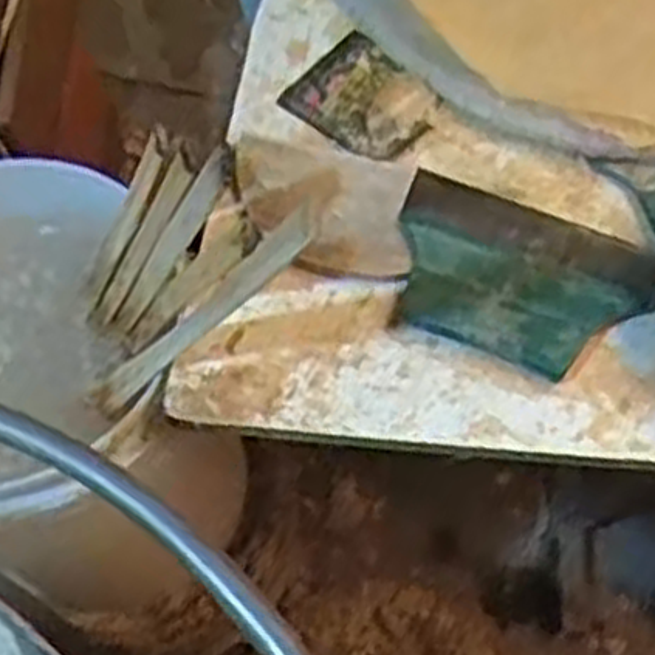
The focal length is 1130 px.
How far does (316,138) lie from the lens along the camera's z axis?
89.9cm

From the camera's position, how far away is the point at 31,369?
3.005ft

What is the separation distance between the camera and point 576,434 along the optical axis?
743mm

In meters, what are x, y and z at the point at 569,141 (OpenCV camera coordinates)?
(0.183, -0.140, 0.863)

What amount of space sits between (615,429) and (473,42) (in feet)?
1.326

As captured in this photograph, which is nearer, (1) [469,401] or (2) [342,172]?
(1) [469,401]

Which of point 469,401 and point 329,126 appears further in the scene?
point 329,126

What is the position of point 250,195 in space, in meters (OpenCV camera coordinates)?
(-0.057, -0.097, 0.876)

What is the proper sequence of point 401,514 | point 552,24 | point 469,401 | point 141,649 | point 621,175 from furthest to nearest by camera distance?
point 401,514
point 141,649
point 552,24
point 621,175
point 469,401

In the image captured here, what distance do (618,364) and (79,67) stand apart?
100.0 centimetres

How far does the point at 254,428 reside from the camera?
2.538 feet

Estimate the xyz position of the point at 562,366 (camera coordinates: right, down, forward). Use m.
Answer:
(0.160, 0.026, 0.765)

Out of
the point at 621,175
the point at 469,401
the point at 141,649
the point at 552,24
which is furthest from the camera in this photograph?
the point at 141,649

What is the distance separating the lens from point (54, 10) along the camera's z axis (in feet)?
4.862

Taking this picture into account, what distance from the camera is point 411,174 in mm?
872

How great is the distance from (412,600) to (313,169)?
479 mm

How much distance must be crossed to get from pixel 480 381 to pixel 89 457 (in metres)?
0.279

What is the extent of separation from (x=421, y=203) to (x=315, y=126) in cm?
11.4

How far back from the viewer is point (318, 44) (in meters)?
0.959

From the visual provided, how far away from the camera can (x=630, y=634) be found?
130.3 cm

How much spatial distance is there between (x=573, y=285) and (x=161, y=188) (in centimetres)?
31.0

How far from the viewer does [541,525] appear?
1409 mm

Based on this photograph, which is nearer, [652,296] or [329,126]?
[652,296]
